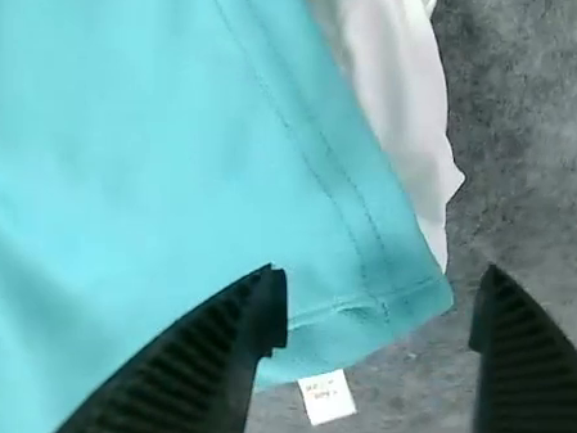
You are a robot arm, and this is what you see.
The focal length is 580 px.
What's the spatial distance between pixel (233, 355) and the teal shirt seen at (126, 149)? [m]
0.068 metres

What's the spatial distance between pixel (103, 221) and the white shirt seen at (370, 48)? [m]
0.084 metres

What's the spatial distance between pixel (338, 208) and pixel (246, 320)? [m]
0.040 metres

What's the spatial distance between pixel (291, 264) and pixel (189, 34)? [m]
0.061 metres

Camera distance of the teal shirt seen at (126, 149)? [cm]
14.9 centimetres

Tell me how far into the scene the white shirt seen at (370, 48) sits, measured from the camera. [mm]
151 millimetres

